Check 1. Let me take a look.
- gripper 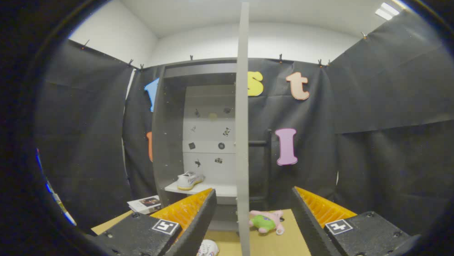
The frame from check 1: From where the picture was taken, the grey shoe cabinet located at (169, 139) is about 68.7 centimetres away.
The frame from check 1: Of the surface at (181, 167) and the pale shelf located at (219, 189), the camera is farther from the surface at (181, 167).
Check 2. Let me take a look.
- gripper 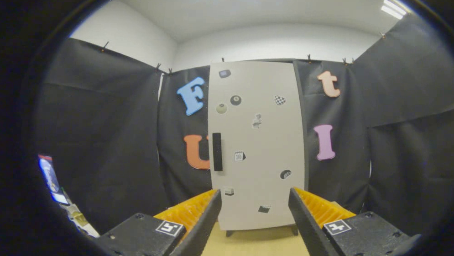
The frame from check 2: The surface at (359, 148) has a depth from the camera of 86.5 centimetres.
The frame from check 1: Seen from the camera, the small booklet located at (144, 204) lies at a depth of 69.0 centimetres.
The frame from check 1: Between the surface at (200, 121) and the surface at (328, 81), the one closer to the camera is the surface at (200, 121).
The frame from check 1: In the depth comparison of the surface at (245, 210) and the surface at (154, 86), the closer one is the surface at (245, 210).
